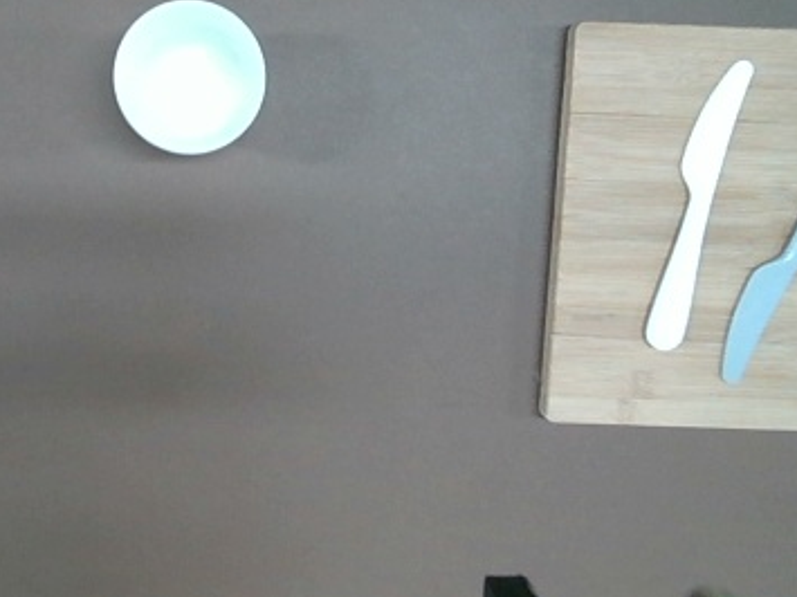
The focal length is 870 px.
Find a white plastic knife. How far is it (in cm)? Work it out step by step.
Pixel: (710, 138)
Endpoints: (656, 348), (730, 68)
Size in the image = sqrt((730 - 656)^2 + (348 - 68)^2) = 290 px
True size: about 16.9 cm
Depth = focal length * true size / size in the image = 870 * 16.9 / 290 = 50.7 cm
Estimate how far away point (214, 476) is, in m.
0.548
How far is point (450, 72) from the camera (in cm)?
51.5
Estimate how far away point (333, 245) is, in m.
0.529
